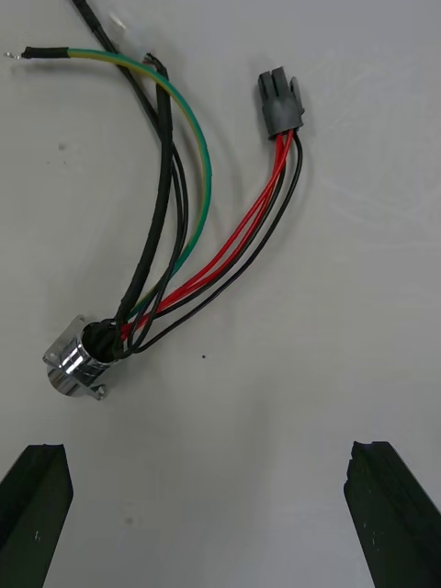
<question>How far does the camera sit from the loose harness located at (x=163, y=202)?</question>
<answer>That's 167 millimetres.</answer>
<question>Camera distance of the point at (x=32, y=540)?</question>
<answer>The depth is 84 millimetres.</answer>
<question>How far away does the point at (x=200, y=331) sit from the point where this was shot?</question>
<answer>The camera is 181 millimetres from the point at (x=200, y=331).</answer>
